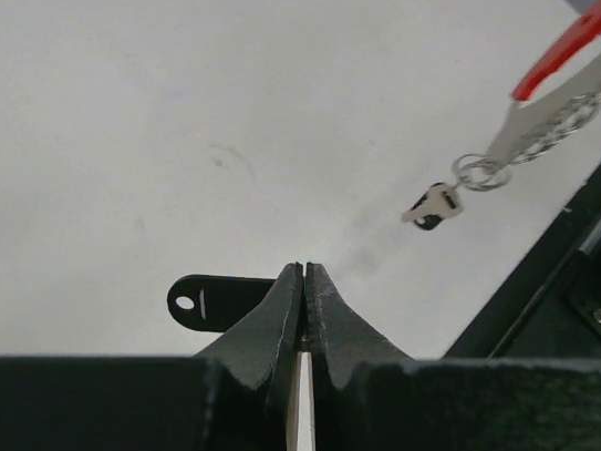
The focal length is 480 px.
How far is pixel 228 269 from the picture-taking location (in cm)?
35.5

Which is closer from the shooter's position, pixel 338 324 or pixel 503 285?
pixel 338 324

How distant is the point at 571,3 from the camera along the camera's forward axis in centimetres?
57.7

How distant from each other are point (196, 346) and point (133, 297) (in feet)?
0.179

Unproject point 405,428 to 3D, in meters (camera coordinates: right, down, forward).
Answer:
(0.007, 0.013, 0.030)

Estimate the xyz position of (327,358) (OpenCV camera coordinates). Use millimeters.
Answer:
(4, 21, 76)

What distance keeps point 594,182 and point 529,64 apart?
145 mm

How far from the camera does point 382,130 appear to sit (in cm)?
43.3

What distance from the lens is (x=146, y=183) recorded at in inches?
14.29

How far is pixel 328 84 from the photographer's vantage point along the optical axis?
0.436m

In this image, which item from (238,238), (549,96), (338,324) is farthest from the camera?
(238,238)

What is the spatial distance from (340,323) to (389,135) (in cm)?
36.1

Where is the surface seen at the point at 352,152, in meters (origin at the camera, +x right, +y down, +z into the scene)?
(0.045, -0.064, 0.417)

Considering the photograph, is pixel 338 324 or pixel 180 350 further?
pixel 180 350

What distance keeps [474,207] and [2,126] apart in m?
0.387

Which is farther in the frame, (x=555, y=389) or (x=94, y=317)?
(x=94, y=317)

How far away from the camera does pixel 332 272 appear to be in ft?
1.230

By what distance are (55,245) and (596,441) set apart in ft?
1.166

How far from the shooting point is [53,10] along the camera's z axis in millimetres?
396

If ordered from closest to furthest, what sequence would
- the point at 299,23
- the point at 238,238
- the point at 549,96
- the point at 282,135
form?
1. the point at 549,96
2. the point at 238,238
3. the point at 282,135
4. the point at 299,23

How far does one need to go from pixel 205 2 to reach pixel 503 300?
0.374m

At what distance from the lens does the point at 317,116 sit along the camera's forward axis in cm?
42.1

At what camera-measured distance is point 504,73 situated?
19.65 inches
